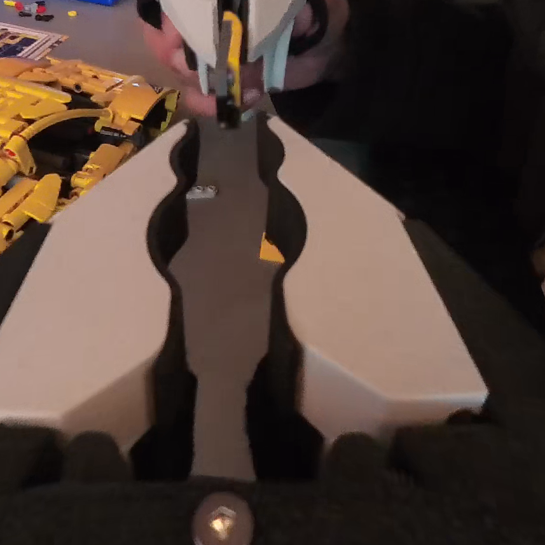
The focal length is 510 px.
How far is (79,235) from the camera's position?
3.52 inches

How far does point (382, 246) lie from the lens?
92 millimetres

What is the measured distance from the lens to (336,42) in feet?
0.946

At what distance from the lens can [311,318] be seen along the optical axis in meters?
0.080

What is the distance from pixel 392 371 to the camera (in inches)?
2.92

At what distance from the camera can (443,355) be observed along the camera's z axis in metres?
0.076

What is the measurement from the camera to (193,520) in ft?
0.183

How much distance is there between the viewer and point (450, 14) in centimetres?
31.1
